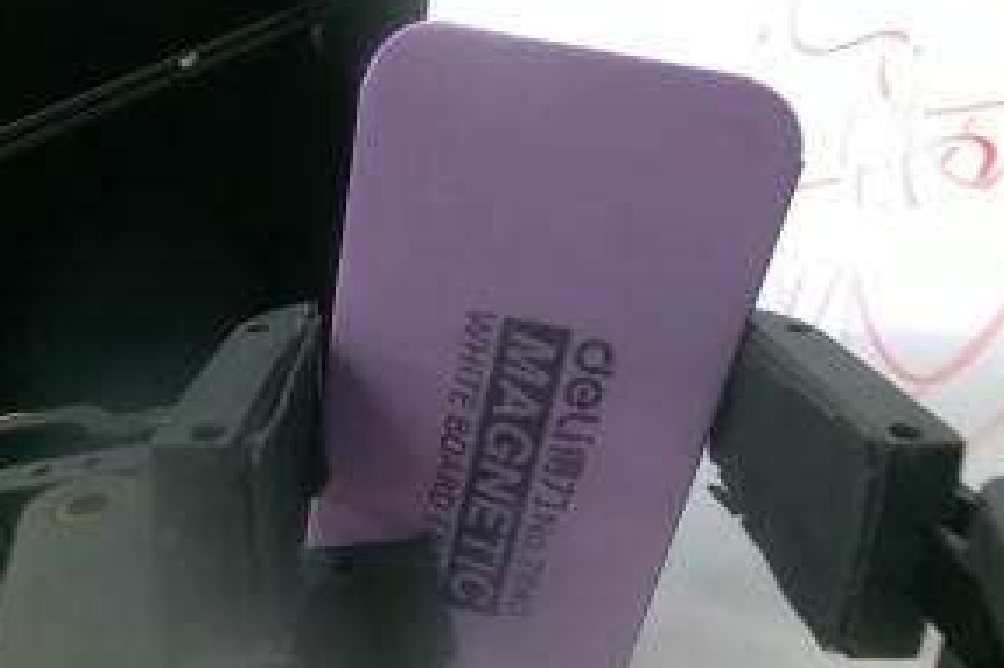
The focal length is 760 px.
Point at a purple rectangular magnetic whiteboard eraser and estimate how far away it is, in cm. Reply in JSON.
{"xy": [571, 187], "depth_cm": 8.3}
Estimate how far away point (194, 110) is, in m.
1.054
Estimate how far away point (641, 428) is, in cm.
8.9
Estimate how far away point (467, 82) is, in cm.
8.1
